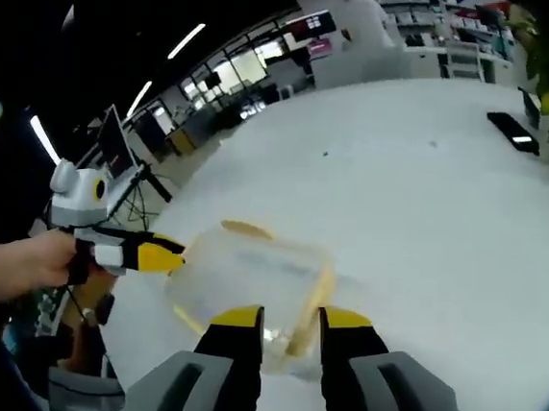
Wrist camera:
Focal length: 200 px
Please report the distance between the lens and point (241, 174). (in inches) 19.1
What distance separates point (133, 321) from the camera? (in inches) 11.4
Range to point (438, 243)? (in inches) 6.4
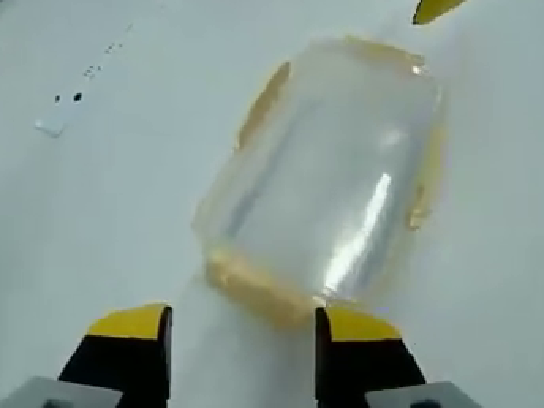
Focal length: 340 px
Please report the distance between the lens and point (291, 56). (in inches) 12.1
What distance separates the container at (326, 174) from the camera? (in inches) 10.1
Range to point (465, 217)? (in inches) 9.0
